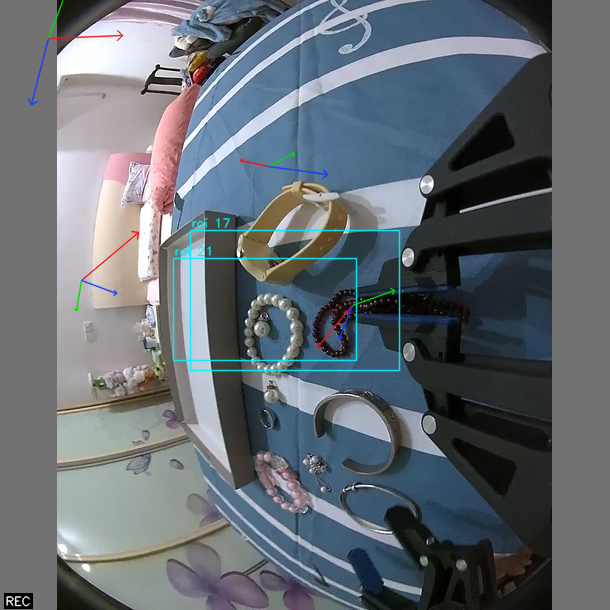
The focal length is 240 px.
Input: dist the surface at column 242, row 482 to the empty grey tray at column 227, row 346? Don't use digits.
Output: nineteen centimetres
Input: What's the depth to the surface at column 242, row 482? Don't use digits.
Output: twenty-three centimetres
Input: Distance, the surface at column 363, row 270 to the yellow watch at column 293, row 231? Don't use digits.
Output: seven centimetres
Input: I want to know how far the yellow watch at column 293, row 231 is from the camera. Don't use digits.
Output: seventeen centimetres
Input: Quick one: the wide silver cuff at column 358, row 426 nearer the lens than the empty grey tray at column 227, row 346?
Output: yes
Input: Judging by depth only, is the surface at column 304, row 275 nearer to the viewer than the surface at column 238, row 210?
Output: yes
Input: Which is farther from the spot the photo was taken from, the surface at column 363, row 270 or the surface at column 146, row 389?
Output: the surface at column 146, row 389
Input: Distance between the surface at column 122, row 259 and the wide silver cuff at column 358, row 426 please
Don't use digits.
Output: two hundred twenty-five centimetres
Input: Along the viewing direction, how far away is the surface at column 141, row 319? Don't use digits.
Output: one hundred eighty-two centimetres
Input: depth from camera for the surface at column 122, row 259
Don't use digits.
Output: one hundred sixty centimetres
